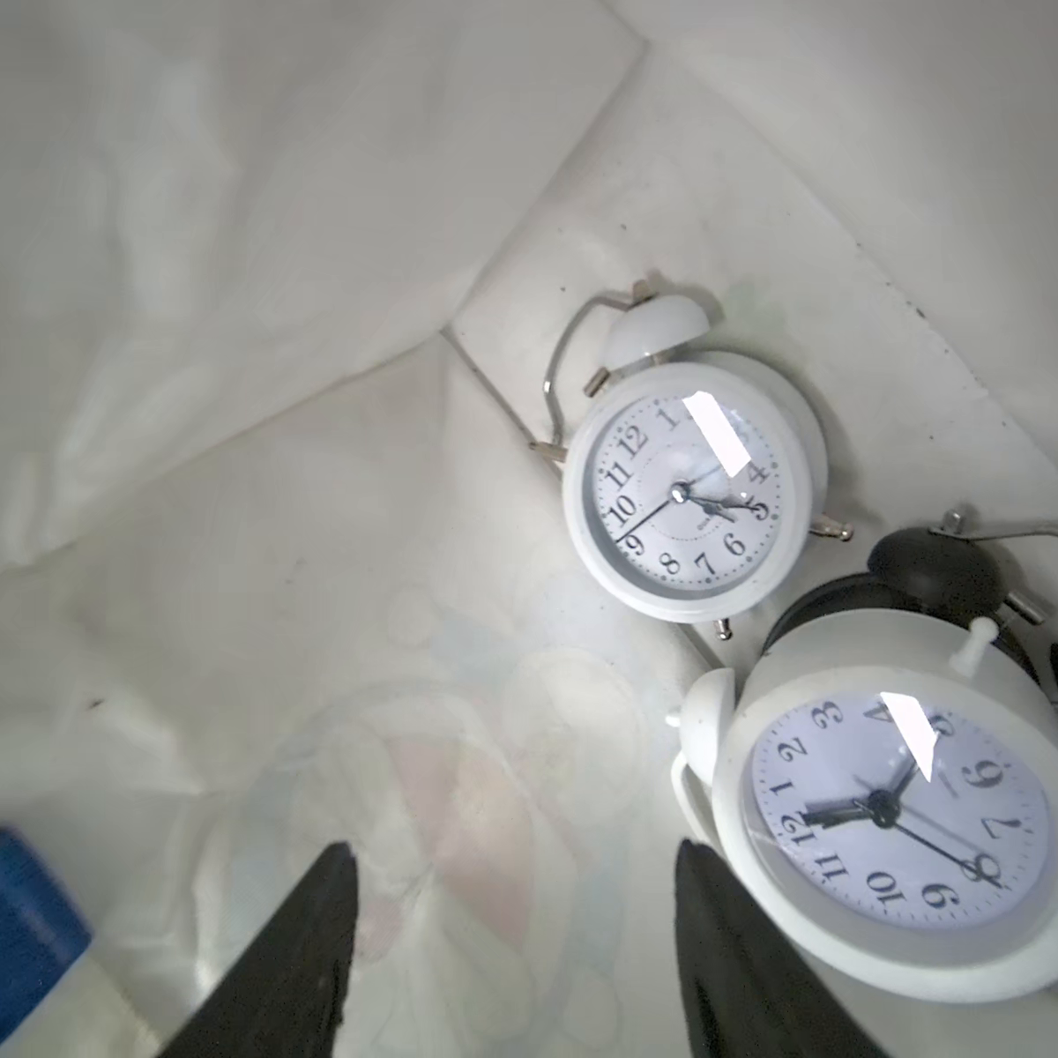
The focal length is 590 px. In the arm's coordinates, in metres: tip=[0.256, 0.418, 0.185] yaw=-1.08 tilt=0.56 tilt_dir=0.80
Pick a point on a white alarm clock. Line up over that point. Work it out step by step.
White alarm clock: pixel (883, 787)
Going straight down, the gripper lands at: (608, 691)
Offset right in the picture ≈ 0.082 m
Offset up in the picture ≈ -0.011 m
Picture right, in the arm's axes = (cos(yaw), sin(yaw)) = (cos(-1.08), sin(-1.08)) = (0.471, -0.882)
Picture up, in the arm's axes = (-sin(yaw), cos(yaw)) = (0.882, 0.471)
Move = offset right × picture right + offset up × picture up = 0.082 × (0.471, -0.882) + (-0.011) × (0.882, 0.471) = (0.029, -0.078) m
Goal = tip + move = (0.256, 0.418) + (0.029, -0.078) = (0.285, 0.340) m
Distance to move = √(0.029² + (-0.078)²) = 0.083 m
Lined up already (within 0.02 m)? 0.083 ≥ 0.02, so no
